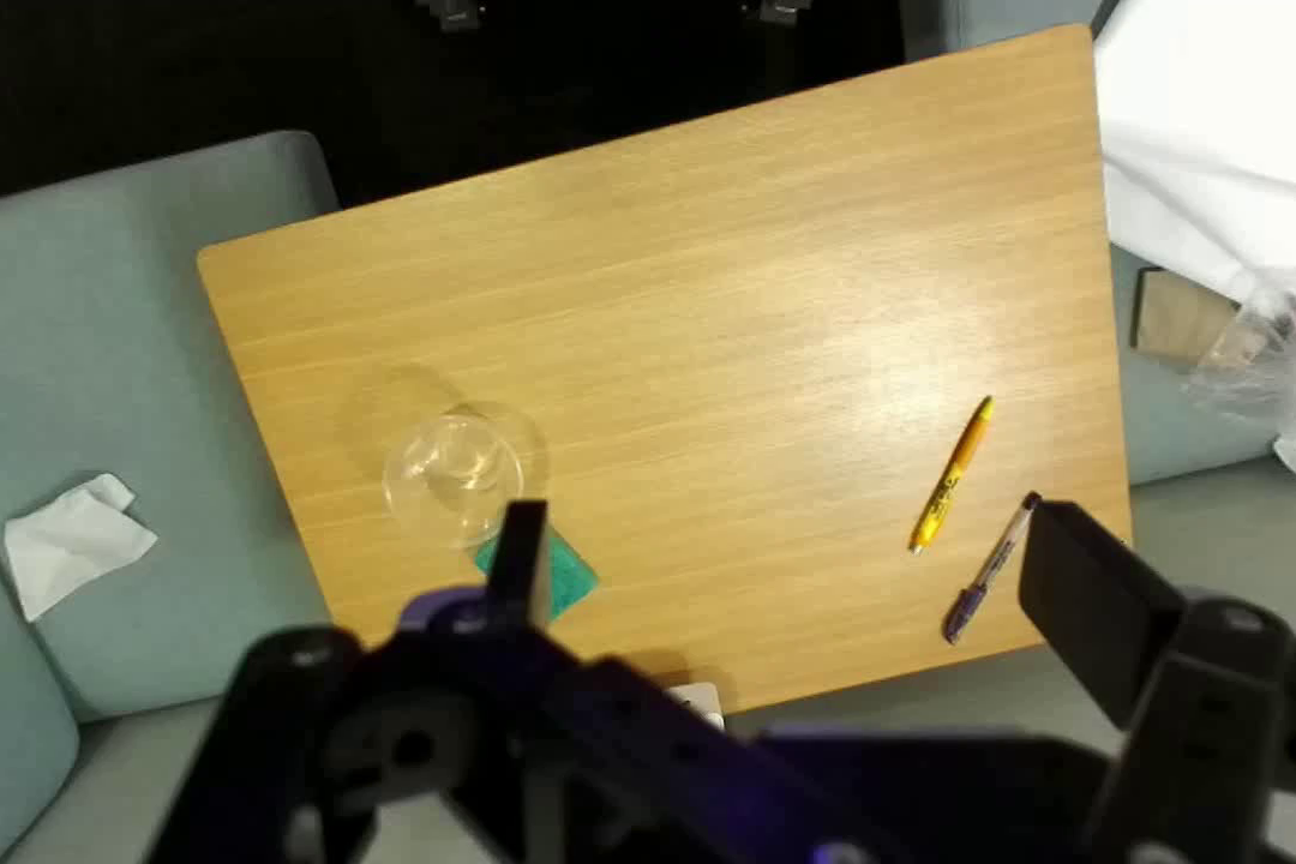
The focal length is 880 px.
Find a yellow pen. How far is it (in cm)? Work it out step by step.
Position in the image: (934, 514)
Endpoints: (914, 554), (992, 398)
Span in pixels = √((992 - 914)² + (554 - 398)²) = 174 px
Physical span ≈ 13.6 cm
Depth = focal length × physical span / span in pixels = 880 × 13.6 / 174 = 68.8 cm
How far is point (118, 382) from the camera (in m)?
0.908
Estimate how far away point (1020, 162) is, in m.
0.623
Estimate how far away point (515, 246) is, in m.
0.632
